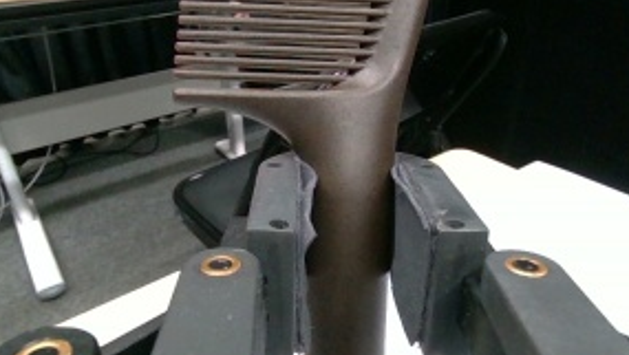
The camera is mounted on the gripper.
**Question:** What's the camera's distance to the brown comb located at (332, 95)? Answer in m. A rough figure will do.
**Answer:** 0.10

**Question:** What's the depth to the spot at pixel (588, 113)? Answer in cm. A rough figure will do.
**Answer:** 115

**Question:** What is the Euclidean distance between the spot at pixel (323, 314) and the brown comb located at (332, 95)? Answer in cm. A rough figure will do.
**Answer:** 5

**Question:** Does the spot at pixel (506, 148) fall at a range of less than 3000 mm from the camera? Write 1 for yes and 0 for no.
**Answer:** 1

